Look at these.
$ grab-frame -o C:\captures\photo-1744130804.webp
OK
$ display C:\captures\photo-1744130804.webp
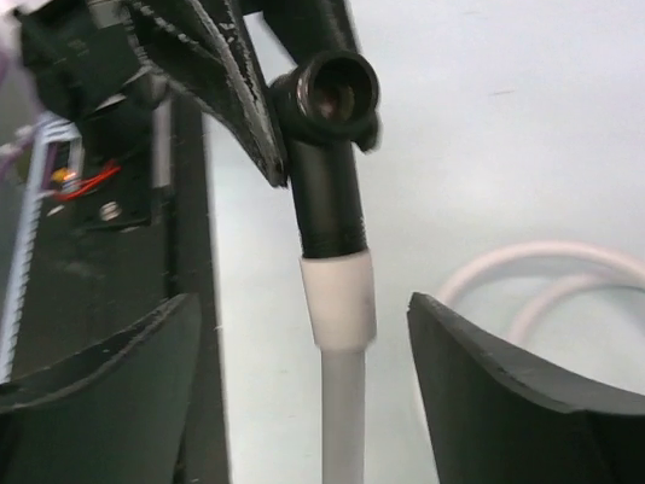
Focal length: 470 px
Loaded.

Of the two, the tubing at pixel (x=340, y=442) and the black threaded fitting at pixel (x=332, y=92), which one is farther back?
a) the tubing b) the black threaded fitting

a)

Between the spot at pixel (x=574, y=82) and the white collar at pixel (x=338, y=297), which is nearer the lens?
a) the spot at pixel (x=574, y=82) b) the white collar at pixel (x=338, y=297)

b)

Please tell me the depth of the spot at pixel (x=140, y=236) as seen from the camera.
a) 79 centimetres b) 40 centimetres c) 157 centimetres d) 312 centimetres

b)

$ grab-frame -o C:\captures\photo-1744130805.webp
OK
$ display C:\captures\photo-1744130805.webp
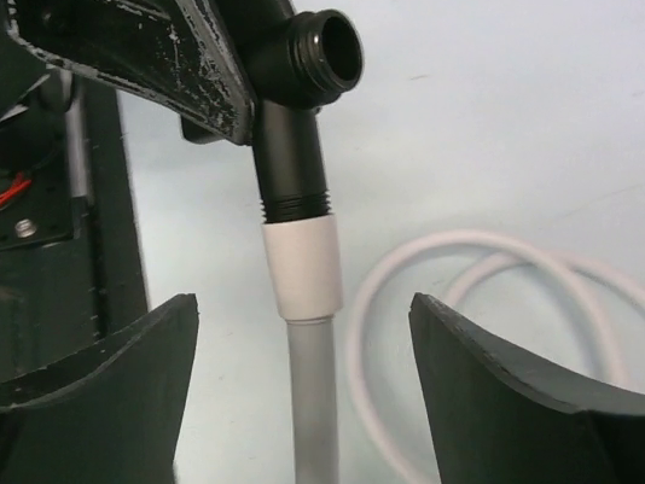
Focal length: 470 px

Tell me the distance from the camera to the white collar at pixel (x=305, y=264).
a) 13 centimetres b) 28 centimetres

a)

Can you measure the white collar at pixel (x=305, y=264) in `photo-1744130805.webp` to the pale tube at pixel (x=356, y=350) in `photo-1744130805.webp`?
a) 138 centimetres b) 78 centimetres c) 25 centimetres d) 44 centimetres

c)

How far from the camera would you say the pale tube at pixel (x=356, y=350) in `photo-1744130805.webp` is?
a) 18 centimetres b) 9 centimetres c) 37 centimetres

c)

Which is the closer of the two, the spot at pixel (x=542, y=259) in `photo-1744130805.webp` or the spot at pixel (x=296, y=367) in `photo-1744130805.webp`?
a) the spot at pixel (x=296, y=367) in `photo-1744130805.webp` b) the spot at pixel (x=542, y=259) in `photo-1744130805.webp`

a)

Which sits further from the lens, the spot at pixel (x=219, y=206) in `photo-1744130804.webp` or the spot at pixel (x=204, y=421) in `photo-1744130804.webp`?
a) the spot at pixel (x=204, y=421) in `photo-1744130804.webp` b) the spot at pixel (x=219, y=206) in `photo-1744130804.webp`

b)

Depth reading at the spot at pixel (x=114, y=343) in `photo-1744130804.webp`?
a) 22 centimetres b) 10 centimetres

b)

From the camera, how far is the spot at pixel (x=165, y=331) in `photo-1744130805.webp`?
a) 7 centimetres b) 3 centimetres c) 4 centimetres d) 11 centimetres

d)

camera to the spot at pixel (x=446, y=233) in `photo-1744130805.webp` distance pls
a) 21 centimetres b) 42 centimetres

b)

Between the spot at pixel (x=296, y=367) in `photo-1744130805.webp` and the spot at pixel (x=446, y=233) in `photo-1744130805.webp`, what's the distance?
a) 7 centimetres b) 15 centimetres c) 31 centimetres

c)

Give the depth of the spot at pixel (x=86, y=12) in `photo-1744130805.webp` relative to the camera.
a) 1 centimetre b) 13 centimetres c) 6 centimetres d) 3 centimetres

b)

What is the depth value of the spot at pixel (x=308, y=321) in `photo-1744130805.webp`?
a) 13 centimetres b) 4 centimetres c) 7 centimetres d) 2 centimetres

a)

